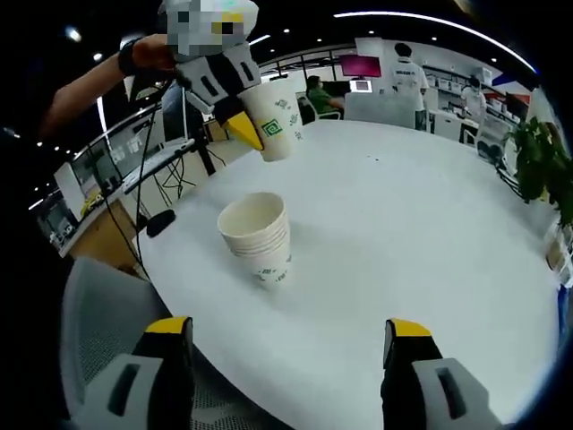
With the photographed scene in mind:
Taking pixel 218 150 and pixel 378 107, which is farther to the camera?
pixel 218 150

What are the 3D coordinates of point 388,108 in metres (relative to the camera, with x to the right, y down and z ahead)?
(0.551, -0.656, 0.780)

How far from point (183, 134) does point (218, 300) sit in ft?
1.606

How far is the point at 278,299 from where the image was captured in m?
0.235

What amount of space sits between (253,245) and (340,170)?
37.9cm

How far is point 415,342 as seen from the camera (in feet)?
0.212

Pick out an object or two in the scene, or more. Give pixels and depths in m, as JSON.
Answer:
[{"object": "table", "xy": [403, 233], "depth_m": 0.275}, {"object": "cup", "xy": [274, 122], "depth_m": 0.165}]

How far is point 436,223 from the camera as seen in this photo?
10.73 inches

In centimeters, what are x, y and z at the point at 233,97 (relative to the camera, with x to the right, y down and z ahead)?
(-5.4, -12.7, 14.6)

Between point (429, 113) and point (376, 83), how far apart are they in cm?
100.2

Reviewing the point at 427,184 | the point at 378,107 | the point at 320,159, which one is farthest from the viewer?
the point at 378,107

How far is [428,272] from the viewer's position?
21.1 centimetres

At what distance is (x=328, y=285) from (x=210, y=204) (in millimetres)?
365

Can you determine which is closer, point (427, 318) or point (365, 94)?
point (427, 318)

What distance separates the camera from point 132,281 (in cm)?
26.2

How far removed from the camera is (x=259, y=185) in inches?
19.04

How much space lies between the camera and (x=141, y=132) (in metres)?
3.699

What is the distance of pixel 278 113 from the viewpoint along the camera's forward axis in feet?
0.522
